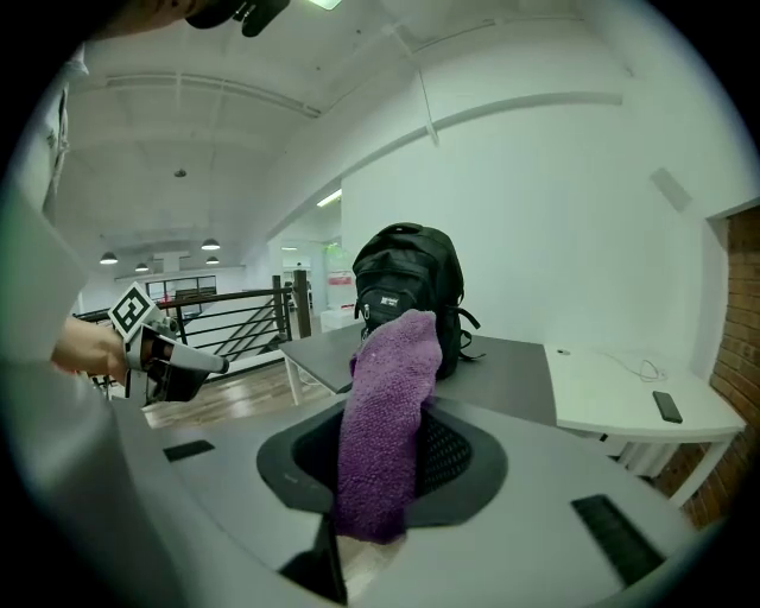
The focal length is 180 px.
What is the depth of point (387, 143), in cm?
111.9
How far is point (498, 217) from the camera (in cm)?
80.5
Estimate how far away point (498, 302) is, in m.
0.870
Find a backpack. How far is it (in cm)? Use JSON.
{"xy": [410, 285], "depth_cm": 44.7}
